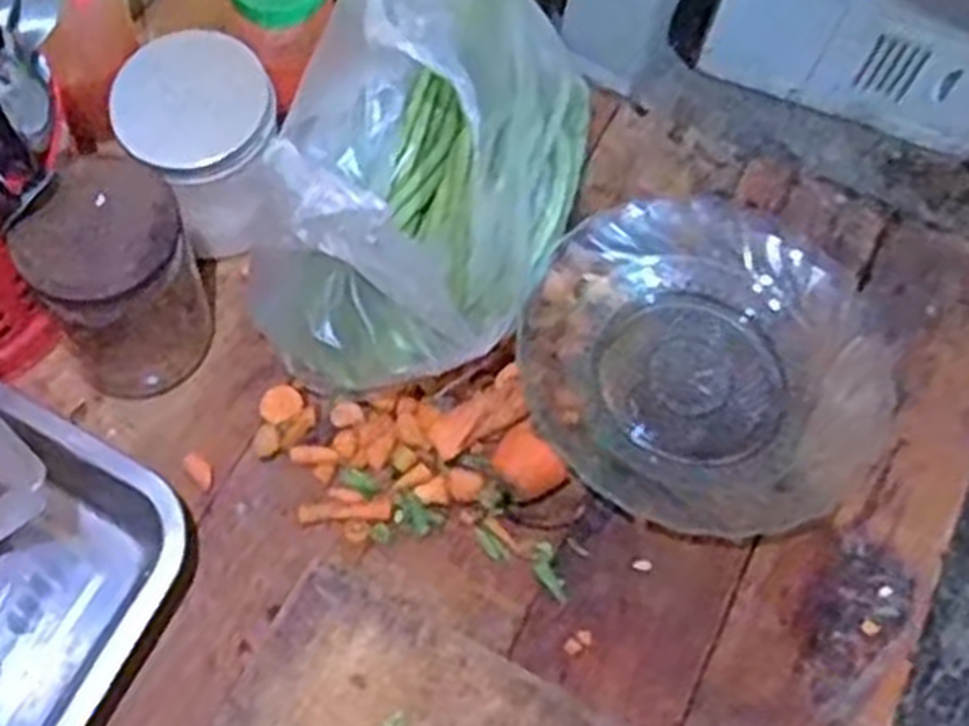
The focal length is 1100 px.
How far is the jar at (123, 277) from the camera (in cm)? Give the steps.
Opposite edges: (55, 169), (188, 378)
True span ≈ 13.3 cm
Span in pixels = √((188 − 55)² + (378 − 169)²) = 248 px
Depth = focal length × true span ÷ span in pixels = 1100 × 13.3 ÷ 248 = 59.0 cm
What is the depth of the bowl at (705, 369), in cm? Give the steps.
Opposite edges: (516, 364), (894, 364)
True span ≈ 20.5 cm
Span in pixels = 894 − 516 = 378 px
Depth = focal length × true span ÷ span in pixels = 1100 × 20.5 ÷ 378 = 59.7 cm
